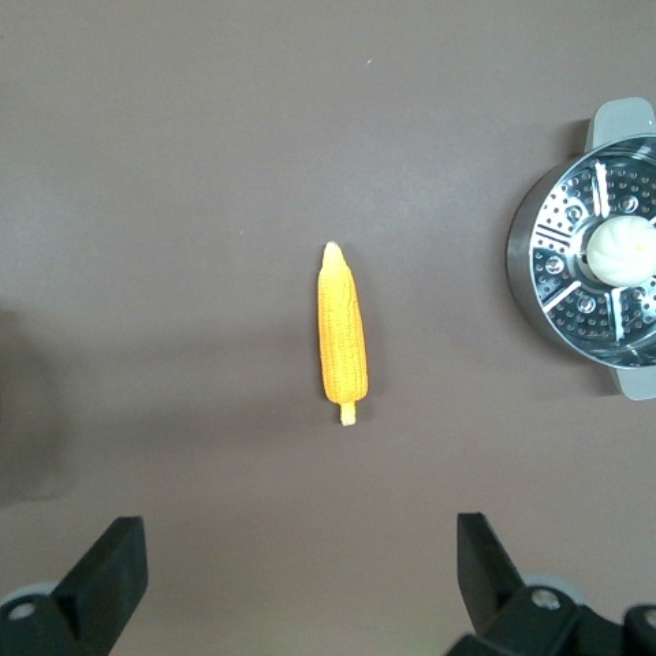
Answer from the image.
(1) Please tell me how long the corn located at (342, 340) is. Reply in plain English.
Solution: It's about 208 mm long.
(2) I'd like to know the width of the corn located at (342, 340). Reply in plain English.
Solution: Approximately 47 mm.
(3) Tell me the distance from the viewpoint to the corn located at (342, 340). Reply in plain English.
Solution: Close to 577 mm.
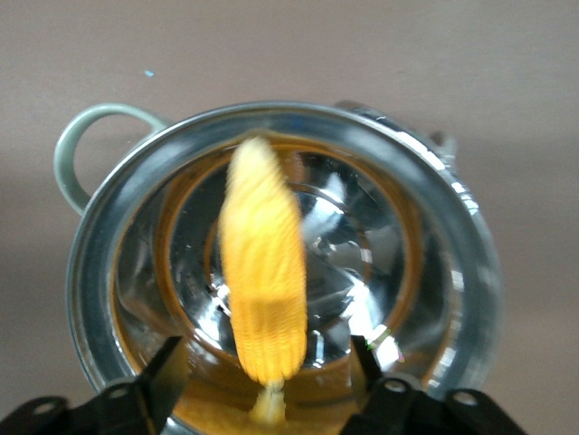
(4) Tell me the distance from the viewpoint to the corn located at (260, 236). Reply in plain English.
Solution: Close to 185 mm.
